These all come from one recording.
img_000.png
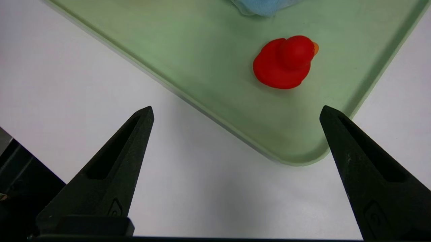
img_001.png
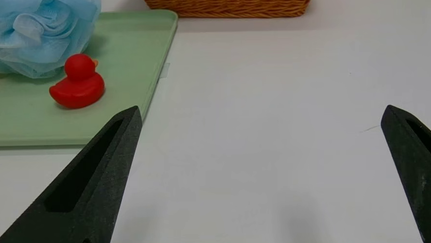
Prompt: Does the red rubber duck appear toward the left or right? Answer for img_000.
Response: right

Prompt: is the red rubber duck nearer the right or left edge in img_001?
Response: left

